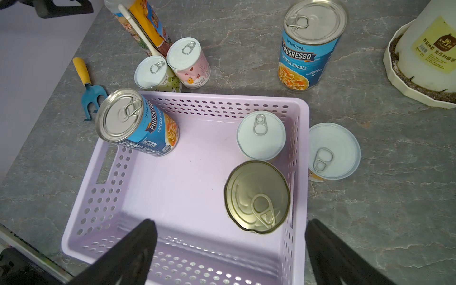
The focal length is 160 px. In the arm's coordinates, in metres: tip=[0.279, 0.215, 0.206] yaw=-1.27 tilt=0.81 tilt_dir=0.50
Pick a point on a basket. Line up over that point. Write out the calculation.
Basket: pixel (168, 189)
Where the gripper would land: (245, 214)
Gap right in the picture ≈ -0.160 m
Gap up in the picture ≈ 0.030 m
Picture right, in the arm's axes = (cos(yaw), sin(yaw)) = (cos(-1.27), sin(-1.27)) = (0.296, -0.955)
Picture up, in the arm's axes = (-sin(yaw), cos(yaw)) = (0.955, 0.296)
Move = gap right * picture right + gap up * picture up = -0.160 * (0.296, -0.955) + 0.030 * (0.955, 0.296) = (-0.019, 0.162) m
Target = tip + move = (0.279, 0.215) + (-0.019, 0.162) = (0.260, 0.377) m
Distance to move = sqrt((-0.019)^2 + 0.162^2) = 0.163 m
Lined up before moving (within 0.02 m)? 0.163 >= 0.02, so no
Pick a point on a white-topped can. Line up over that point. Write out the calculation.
White-topped can: pixel (186, 58)
Where the gripper would land: (245, 214)
Gap right in the picture ≈ -0.116 m
Gap up in the picture ≈ 0.260 m
Picture right, in the arm's axes = (cos(yaw), sin(yaw)) = (cos(-1.27), sin(-1.27)) = (0.296, -0.955)
Picture up, in the arm's axes = (-sin(yaw), cos(yaw)) = (0.955, 0.296)
Move = gap right * picture right + gap up * picture up = -0.116 * (0.296, -0.955) + 0.260 * (0.955, 0.296) = (0.214, 0.188) m
Target = tip + move = (0.279, 0.215) + (0.214, 0.188) = (0.493, 0.403) m
Distance to move = sqrt(0.214^2 + 0.188^2) = 0.285 m
Lined up before moving (within 0.02 m)? 0.285 >= 0.02, so no
